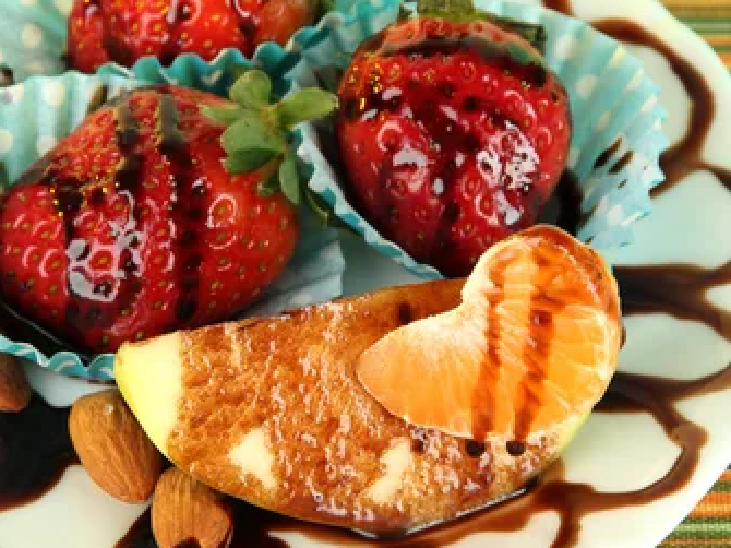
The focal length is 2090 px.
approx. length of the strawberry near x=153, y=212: 55 mm.
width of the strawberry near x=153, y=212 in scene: 34 mm.
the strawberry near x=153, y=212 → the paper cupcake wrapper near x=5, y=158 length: 34 mm.
